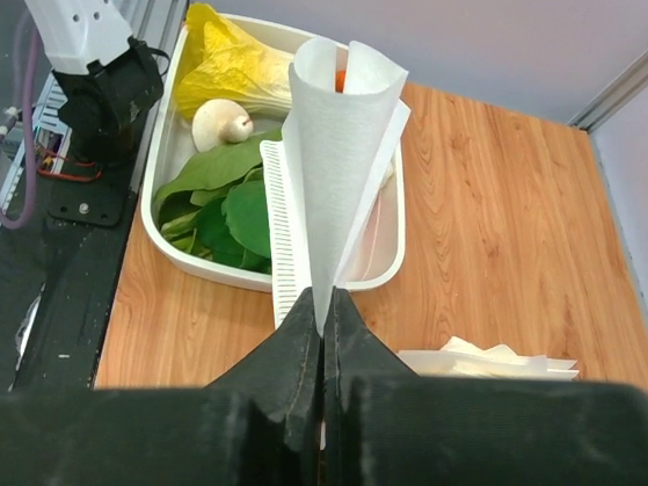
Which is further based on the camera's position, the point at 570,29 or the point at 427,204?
the point at 570,29

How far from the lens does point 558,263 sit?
712mm

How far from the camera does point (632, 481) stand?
0.099ft

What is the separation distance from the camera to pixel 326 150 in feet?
0.478

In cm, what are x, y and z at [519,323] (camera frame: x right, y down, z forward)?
(25.3, 10.3, 64.1)

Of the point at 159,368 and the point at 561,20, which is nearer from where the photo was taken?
the point at 159,368

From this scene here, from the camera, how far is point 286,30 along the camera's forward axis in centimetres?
63.3

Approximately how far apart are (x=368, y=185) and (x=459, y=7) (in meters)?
0.697

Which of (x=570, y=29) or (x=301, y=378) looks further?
(x=570, y=29)

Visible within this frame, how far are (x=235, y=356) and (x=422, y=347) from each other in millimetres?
217

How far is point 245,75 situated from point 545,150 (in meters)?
0.525

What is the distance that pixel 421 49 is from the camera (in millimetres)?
802

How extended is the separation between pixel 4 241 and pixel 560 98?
87.1 centimetres

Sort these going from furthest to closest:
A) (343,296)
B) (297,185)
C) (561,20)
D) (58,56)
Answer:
(561,20) > (58,56) > (297,185) > (343,296)

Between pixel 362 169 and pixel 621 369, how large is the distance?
66.8 centimetres

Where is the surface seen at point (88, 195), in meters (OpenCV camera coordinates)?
(-0.251, -0.051, 0.530)

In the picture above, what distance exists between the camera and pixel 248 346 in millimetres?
518

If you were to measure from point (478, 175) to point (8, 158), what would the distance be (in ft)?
1.997

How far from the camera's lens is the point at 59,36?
1.340ft

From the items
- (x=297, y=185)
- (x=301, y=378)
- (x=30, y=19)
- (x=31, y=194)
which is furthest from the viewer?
(x=30, y=19)

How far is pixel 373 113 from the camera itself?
0.471ft

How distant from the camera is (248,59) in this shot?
573 mm

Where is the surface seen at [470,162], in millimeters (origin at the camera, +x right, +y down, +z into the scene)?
(221, -121, 753)
